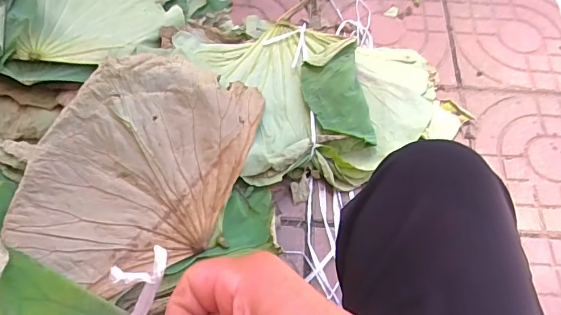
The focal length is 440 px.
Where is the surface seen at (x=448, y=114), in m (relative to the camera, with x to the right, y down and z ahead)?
(0.330, -0.085, 0.867)

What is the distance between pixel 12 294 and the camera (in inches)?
21.04

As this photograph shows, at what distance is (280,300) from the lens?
18.5 cm

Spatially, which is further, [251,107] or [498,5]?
[498,5]

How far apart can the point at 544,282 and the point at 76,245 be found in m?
0.750

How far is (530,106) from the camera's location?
899 mm

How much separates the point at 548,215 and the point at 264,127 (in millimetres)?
535

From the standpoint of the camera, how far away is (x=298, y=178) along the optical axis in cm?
78.7

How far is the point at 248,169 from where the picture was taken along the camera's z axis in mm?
730

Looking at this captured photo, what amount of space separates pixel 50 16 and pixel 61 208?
340 mm

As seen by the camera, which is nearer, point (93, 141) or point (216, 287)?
point (216, 287)

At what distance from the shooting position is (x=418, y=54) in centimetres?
92.1

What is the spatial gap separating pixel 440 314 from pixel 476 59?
75.6 cm

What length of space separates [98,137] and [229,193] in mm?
221

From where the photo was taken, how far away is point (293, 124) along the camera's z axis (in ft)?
2.626

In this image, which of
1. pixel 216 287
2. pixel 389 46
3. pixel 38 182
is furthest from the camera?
pixel 389 46

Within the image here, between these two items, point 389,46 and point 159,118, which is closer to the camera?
point 159,118

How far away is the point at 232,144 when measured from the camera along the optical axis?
0.728 metres

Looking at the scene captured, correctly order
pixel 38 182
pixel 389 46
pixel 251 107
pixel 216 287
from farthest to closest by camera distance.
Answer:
1. pixel 389 46
2. pixel 251 107
3. pixel 38 182
4. pixel 216 287

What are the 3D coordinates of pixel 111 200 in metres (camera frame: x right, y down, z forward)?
(-0.261, 0.066, 0.682)

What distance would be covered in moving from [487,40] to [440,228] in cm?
75.9

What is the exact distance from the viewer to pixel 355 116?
79.1 cm

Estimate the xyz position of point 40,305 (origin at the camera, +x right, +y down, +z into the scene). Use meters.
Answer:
(-0.302, 0.186, 0.557)
